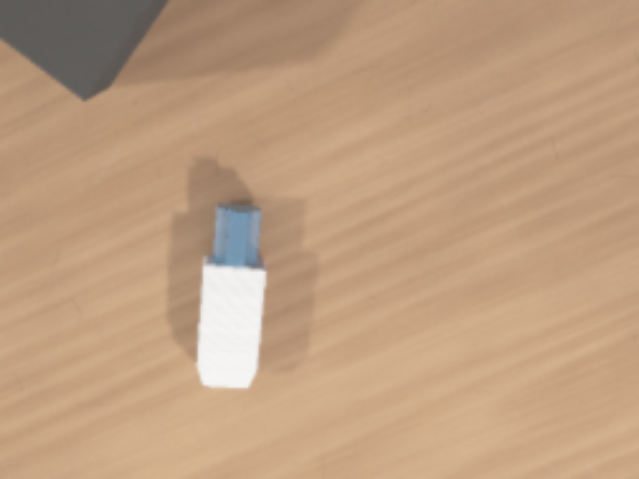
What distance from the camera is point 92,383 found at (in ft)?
0.777

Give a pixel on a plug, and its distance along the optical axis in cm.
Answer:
(232, 300), 22.3 cm

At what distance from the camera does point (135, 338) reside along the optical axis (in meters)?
0.235

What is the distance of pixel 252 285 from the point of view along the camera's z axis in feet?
0.730

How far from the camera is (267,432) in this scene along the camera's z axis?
0.246 m

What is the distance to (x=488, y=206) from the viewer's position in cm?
23.6

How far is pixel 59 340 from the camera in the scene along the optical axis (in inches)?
9.16

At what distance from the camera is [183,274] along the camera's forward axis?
0.232m

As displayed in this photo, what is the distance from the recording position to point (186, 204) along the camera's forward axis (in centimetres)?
22.7
